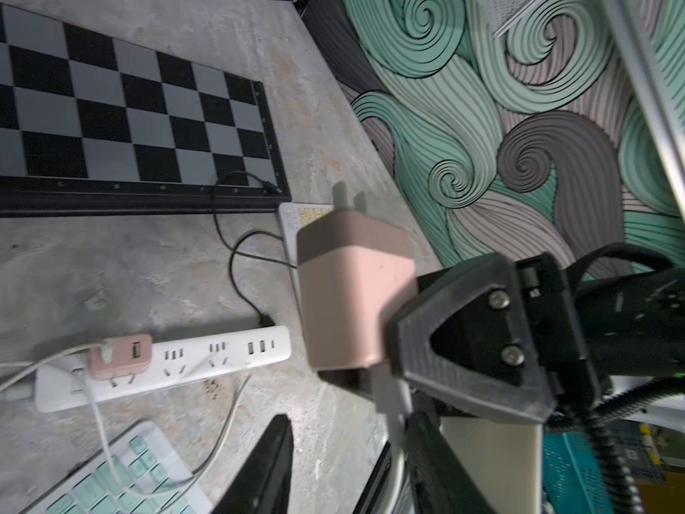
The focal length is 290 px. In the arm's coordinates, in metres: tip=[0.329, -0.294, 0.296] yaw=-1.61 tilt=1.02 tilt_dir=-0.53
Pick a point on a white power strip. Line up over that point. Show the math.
White power strip: pixel (193, 359)
Spot straight below the gripper: (185, 398)
Error right in the picture ≈ -0.004 m
Error up in the picture ≈ 0.036 m
Picture right, in the arm's axes = (cos(yaw), sin(yaw)) = (cos(-1.61), sin(-1.61)) = (-0.039, -0.999)
Picture up, in the arm's axes = (-sin(yaw), cos(yaw)) = (0.999, -0.039)
Move = error right · picture right + error up · picture up = -0.004 · (-0.039, -0.999) + 0.036 · (0.999, -0.039) = (0.036, 0.003) m
Goal = tip + move = (0.329, -0.294) + (0.036, 0.003) = (0.365, -0.291) m
Length of the move = √(0.036² + 0.003²) = 0.036 m
Lined up before moving (within 0.02 m)? 0.036 ≥ 0.02, so no
